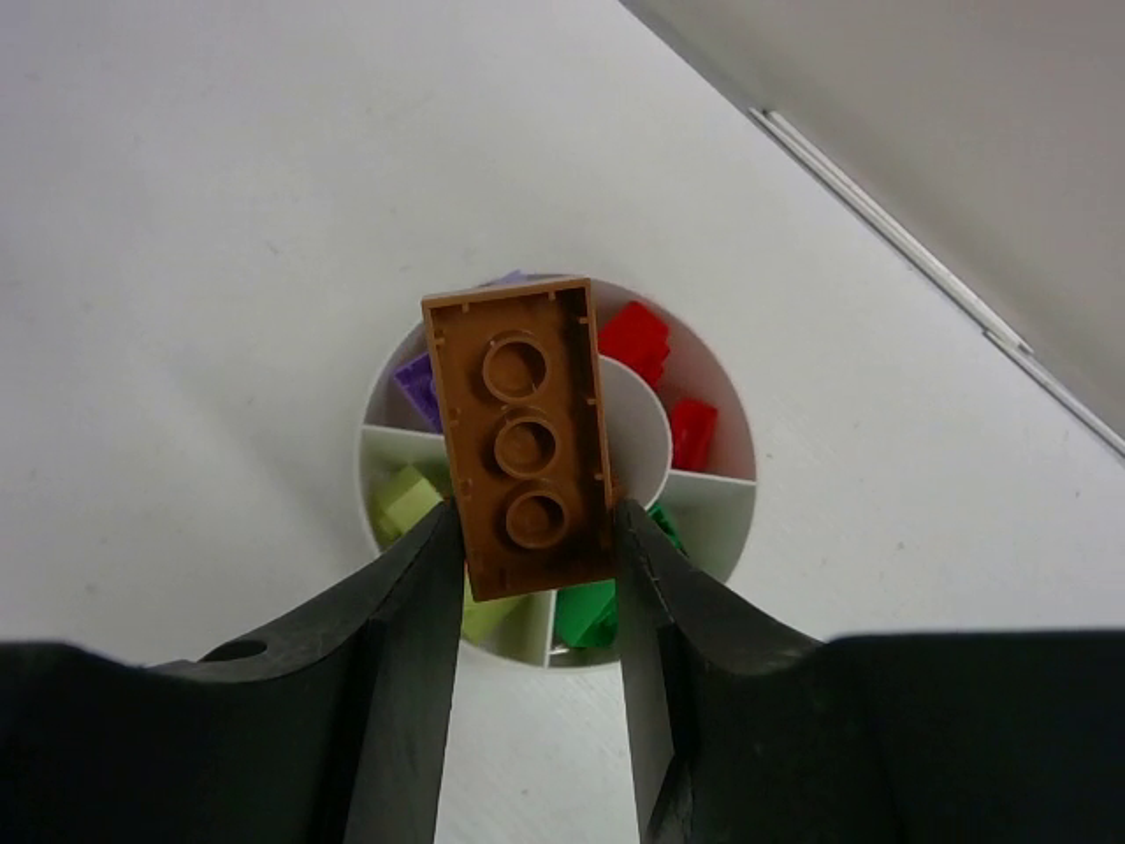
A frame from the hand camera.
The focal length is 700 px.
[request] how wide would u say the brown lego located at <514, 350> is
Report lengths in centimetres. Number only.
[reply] 3.1
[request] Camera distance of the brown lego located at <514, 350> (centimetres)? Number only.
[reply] 13.5
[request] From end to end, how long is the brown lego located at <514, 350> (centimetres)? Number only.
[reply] 6.3
